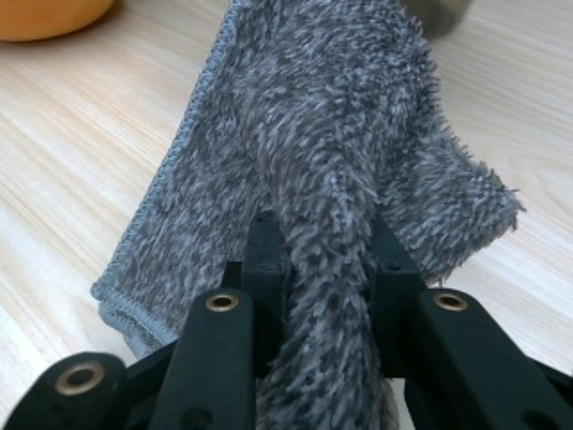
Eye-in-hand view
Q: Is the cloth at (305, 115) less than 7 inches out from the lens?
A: yes
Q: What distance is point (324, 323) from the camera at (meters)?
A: 0.076
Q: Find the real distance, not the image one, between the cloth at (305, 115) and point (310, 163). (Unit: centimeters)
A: 1.7
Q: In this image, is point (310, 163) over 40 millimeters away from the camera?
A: yes
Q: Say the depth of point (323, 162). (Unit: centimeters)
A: 9.2
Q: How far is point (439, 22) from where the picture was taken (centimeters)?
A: 27.0
